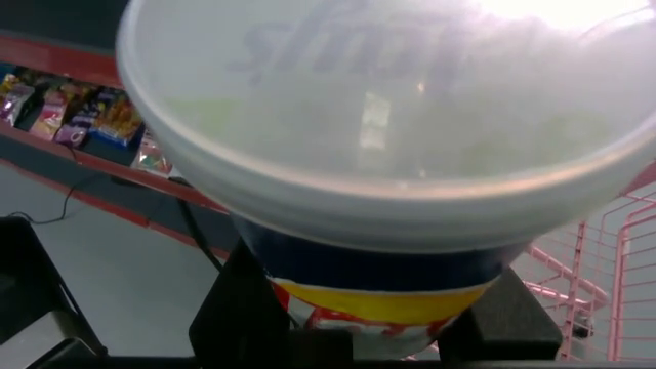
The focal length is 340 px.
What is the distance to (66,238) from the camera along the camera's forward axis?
1.388 m

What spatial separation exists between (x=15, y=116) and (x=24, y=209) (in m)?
0.684

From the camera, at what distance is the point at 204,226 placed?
1.209 meters

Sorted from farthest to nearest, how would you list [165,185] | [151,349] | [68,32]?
[151,349]
[165,185]
[68,32]

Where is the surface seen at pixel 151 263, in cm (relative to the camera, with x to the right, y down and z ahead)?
(-64.9, 29.6, 125.0)

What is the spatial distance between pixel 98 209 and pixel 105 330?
0.507 meters

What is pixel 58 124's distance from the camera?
984mm

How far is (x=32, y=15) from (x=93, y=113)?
1.736ft

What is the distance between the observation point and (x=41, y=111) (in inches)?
40.22

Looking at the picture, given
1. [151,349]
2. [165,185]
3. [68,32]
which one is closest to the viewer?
[68,32]

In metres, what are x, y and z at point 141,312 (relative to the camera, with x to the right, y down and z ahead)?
(-0.644, 0.448, 1.177)

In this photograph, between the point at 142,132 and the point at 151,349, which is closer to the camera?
the point at 142,132

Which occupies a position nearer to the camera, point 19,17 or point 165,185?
point 19,17

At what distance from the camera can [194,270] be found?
1.197 metres

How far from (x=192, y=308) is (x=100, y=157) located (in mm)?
573

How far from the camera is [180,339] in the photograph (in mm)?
1111

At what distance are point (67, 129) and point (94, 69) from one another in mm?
683

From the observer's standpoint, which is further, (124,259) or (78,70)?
(124,259)

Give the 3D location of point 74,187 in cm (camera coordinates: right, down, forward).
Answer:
(-105.2, 1.0, 140.4)

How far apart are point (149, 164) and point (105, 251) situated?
701 millimetres

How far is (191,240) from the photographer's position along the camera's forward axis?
119.7 centimetres

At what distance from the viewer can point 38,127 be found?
1000mm

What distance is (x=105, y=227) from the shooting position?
4.500 feet
